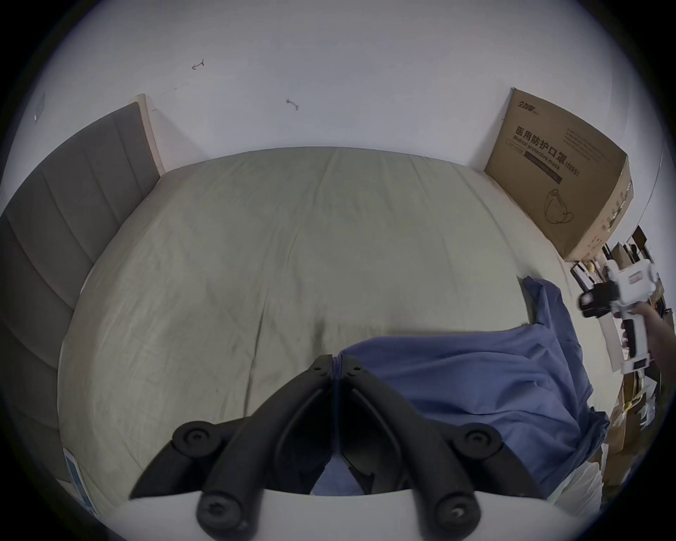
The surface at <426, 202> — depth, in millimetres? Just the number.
436

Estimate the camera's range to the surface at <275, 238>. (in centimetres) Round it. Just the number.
32

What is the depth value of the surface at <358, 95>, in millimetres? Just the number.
512

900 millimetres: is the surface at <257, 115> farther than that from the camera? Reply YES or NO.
NO

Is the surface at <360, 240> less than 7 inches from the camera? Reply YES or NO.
NO

